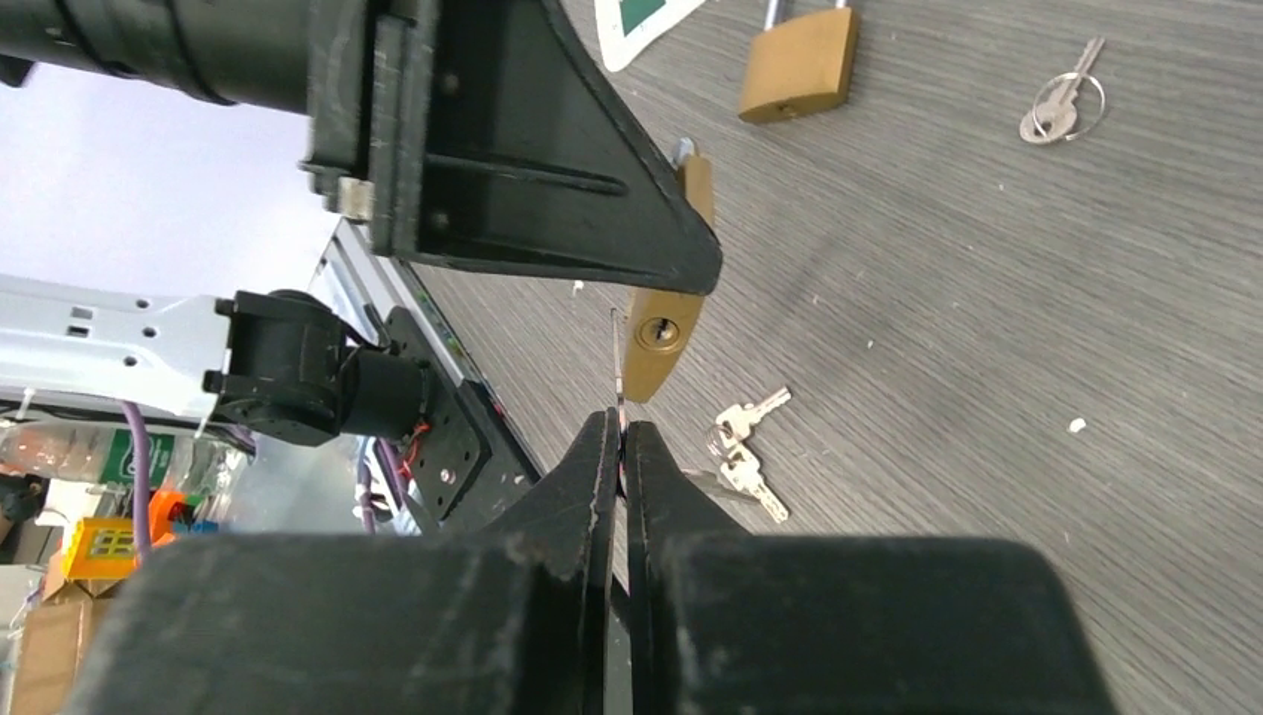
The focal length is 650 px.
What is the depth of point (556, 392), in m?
0.402
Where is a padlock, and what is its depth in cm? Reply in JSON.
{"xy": [796, 85], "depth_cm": 30.9}
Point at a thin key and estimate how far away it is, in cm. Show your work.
Pixel: (739, 417)
Edge pixels: (720, 435), (785, 387)
Apparent size = √((785 - 720)² + (435 - 387)²) = 81 px
Real size ≈ 3.8 cm
Distance = focal length · real size / apparent size = 650 · 3.8 / 81 = 30.5 cm
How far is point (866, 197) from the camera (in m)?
0.289
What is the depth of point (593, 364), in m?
0.386
